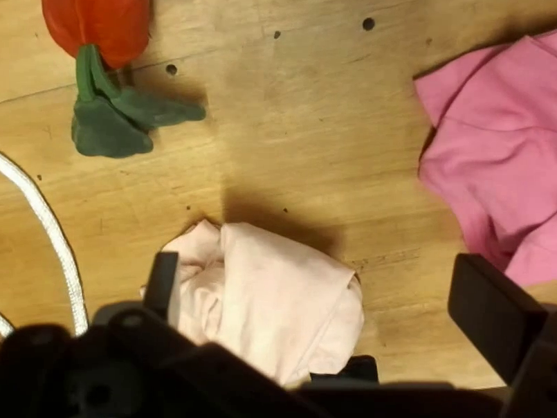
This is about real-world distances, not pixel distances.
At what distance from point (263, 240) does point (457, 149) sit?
17.7 cm

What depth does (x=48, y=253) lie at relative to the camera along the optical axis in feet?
1.672

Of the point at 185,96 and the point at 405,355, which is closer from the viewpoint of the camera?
the point at 185,96

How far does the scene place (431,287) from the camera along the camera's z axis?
54.6cm

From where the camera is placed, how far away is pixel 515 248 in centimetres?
46.1

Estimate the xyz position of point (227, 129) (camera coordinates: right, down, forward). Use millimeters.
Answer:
(-45, -70, 442)

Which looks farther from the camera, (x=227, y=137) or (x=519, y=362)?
(x=227, y=137)

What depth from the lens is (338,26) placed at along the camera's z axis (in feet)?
1.304

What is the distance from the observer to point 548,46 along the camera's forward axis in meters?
0.389

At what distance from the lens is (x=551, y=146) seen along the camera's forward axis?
1.385 feet

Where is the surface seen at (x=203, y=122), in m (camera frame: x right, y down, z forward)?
(-0.066, -0.075, 0.437)

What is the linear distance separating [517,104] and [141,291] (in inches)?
15.52

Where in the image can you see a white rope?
(37,203)

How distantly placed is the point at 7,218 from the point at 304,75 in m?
0.322

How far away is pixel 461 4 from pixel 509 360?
328mm

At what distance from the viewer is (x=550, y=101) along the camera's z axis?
0.396 meters

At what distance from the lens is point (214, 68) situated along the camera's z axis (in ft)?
1.347

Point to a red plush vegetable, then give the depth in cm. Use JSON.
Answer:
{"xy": [95, 7], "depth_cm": 31.6}

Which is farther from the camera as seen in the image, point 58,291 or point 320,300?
point 58,291
